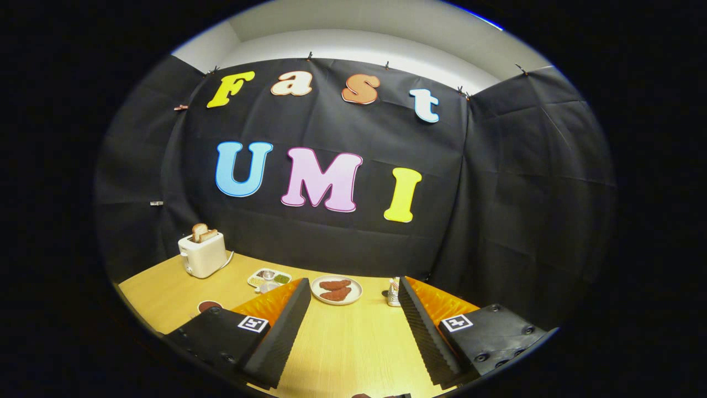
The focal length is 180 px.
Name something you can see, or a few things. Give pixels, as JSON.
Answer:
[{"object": "small round dark coaster", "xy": [210, 305]}, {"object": "white toaster", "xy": [201, 255]}]

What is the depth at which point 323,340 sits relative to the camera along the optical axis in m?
0.36

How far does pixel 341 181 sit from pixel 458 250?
2.467 ft

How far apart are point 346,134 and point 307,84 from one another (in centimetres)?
42.2

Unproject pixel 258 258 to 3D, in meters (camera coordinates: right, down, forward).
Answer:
(-0.511, 0.307, 0.797)

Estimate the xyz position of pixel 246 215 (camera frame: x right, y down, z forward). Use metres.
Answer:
(-0.547, 0.050, 0.764)

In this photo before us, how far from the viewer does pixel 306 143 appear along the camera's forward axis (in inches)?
30.20

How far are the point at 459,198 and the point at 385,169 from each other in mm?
453

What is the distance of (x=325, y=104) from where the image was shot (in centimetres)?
75.8

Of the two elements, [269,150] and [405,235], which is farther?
[405,235]

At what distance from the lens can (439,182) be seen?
872 mm

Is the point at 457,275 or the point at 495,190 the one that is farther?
the point at 457,275

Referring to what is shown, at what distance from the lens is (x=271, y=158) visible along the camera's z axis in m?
0.75

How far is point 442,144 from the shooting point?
851 millimetres

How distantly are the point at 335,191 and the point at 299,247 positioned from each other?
1.160ft

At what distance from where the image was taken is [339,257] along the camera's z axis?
2.767 ft

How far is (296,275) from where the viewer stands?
72.9cm
